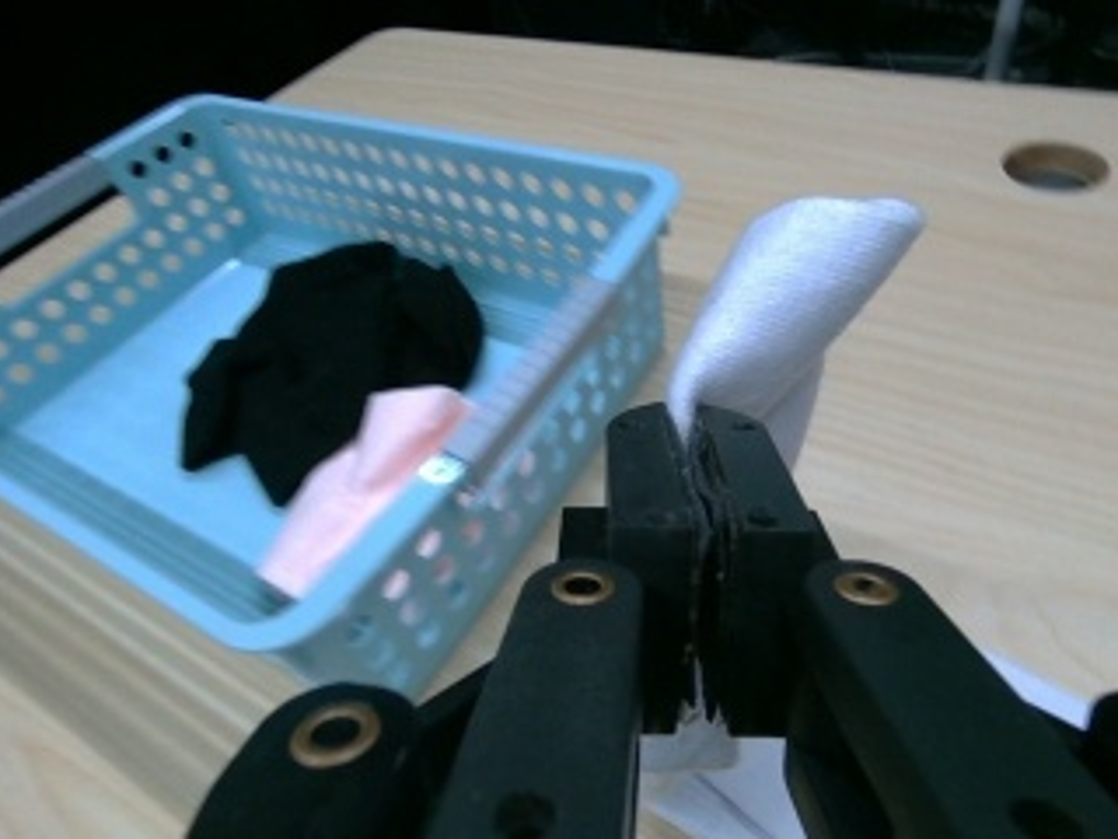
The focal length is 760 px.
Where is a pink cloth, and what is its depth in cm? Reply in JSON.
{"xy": [347, 480], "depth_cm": 28.4}
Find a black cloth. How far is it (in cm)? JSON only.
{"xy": [319, 351], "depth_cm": 33.4}
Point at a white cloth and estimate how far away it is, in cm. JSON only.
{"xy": [791, 298], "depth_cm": 11.0}
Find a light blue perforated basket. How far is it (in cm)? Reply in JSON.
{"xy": [609, 194], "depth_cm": 29.4}
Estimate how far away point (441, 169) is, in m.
0.333
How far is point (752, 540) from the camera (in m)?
0.075
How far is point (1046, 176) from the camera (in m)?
0.400
